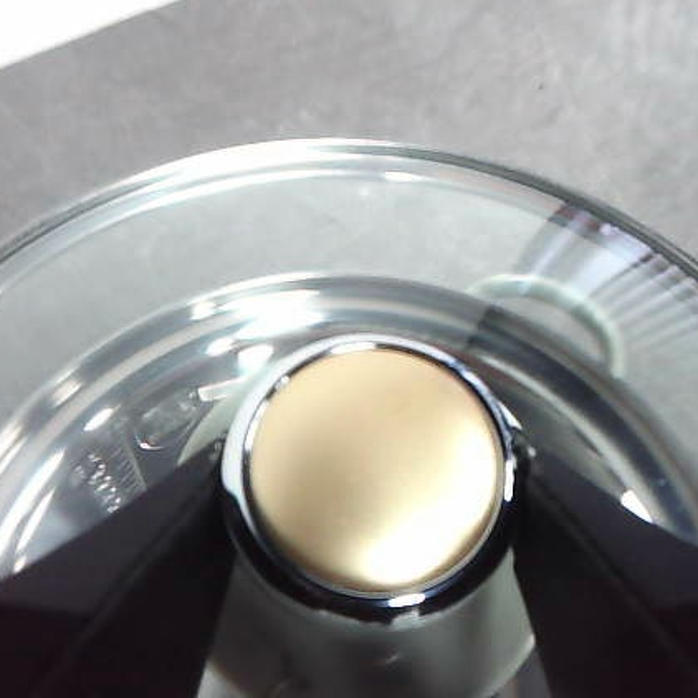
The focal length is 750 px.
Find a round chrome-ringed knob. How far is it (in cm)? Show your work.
Position in the image: (368, 467)
Edge pixels: (243, 400), (494, 526)
Size in pixels = √((494 − 243)² + (526 − 400)²) = 281 px
Actual size ≈ 4.0 cm
Distance from the camera = focal length × actual size ÷ size in pixels = 750 × 4.0 ÷ 281 = 10.7 cm
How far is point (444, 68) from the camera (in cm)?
61.2
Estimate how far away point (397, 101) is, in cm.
58.2
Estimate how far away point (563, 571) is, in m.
0.104
